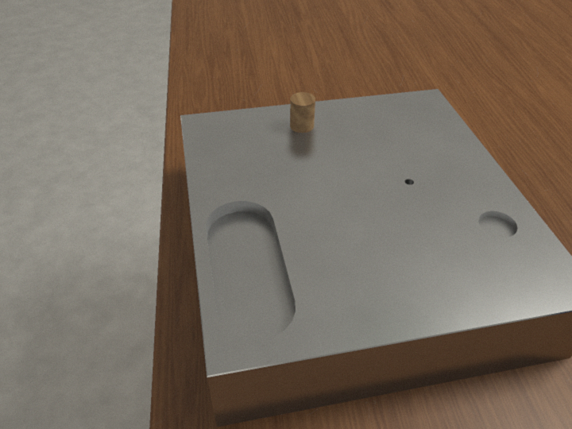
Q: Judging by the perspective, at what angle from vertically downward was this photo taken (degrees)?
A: 46°
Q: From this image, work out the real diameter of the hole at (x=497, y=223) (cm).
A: 2.3cm
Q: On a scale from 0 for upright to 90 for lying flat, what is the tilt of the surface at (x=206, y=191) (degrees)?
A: 90°
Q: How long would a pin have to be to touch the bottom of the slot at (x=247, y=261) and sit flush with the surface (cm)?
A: 0.9cm
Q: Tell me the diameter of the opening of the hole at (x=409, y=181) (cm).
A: 0.6cm
